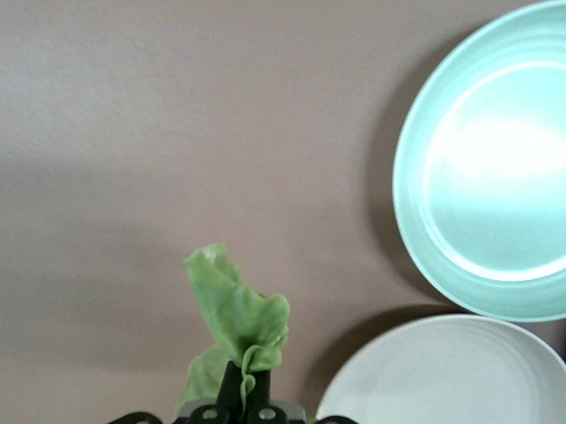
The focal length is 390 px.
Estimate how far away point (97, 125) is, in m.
0.259
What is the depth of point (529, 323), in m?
0.294
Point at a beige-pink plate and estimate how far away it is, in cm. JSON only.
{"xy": [452, 406], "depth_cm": 30.1}
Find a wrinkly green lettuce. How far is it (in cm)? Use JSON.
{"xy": [237, 310], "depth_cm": 14.3}
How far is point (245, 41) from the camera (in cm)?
24.9
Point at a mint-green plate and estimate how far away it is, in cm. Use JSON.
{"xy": [498, 162], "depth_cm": 26.0}
